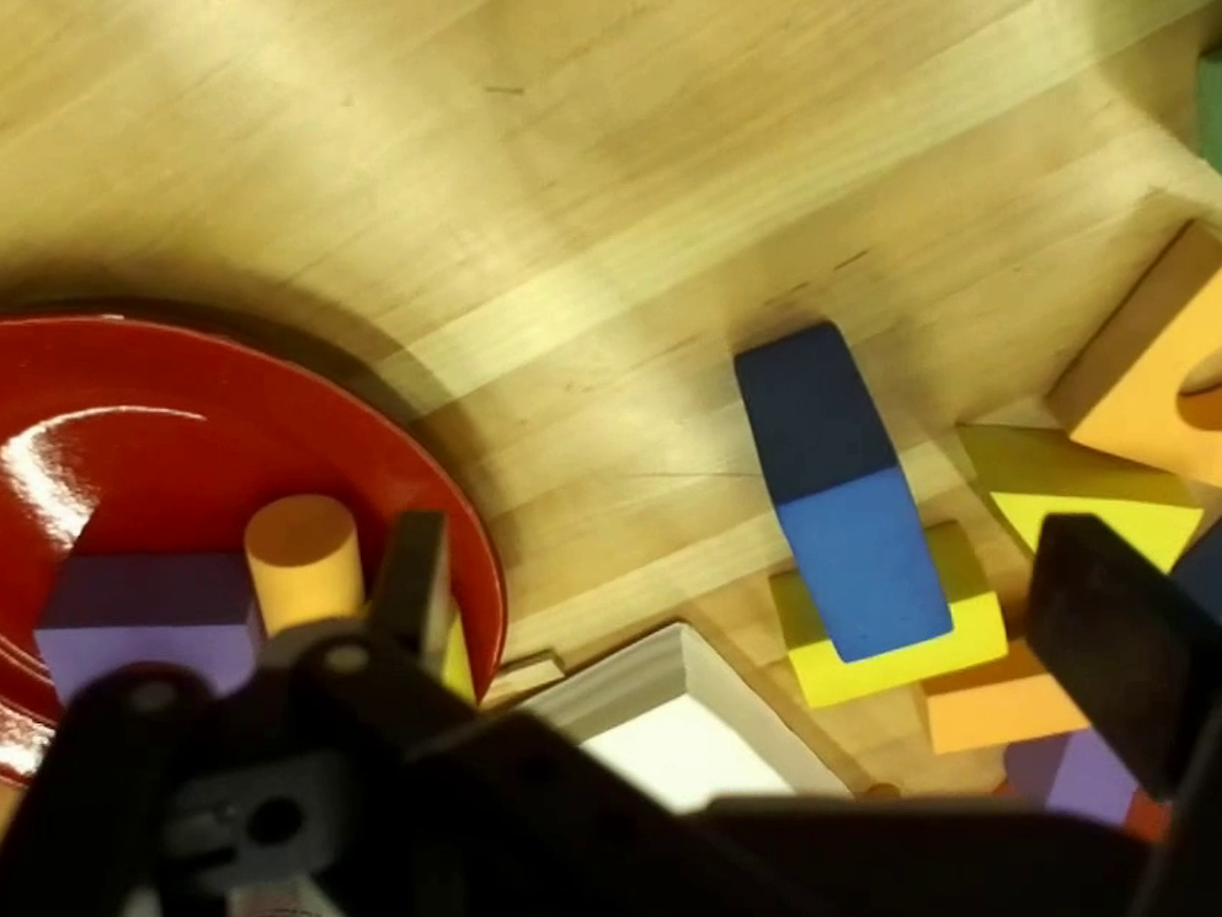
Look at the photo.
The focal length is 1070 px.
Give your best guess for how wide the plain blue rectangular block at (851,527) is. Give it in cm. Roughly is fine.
Around 3 cm, I'd say.
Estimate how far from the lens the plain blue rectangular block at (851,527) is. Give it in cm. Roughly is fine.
Looks like 30 cm.
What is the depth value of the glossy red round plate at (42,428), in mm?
The camera is 359 mm from the glossy red round plate at (42,428).
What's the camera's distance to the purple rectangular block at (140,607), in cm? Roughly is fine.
Looks like 37 cm.
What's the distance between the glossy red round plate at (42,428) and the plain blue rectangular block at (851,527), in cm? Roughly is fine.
That's roughly 26 cm.
